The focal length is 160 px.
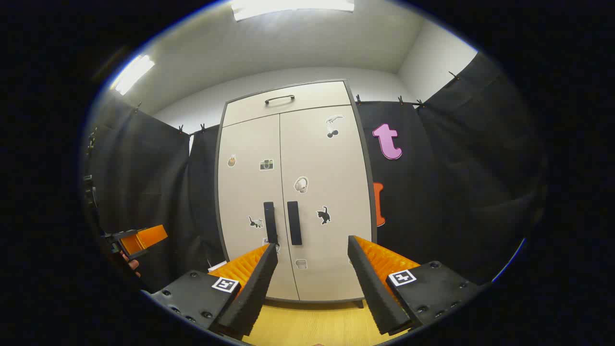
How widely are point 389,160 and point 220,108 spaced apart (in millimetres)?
1802

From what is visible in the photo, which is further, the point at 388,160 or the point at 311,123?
the point at 388,160

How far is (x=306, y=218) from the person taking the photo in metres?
0.459

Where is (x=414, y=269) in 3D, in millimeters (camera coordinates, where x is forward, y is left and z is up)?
(69, -74, -73)

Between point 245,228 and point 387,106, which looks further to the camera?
point 387,106

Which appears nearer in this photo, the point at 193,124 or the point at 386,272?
the point at 386,272

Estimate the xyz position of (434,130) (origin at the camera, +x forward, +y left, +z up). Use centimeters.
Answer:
(74.4, -85.3, 35.3)

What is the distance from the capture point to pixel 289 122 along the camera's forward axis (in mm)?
514

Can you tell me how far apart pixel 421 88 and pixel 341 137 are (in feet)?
5.952

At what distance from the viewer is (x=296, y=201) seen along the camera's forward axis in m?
0.463

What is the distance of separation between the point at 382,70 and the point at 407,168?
1899 mm

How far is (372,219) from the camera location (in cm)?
43.2

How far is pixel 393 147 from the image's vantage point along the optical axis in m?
0.802

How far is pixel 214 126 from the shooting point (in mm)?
995

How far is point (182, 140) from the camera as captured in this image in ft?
2.913

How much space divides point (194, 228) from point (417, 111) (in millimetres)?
1950

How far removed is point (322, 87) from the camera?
20.82 inches
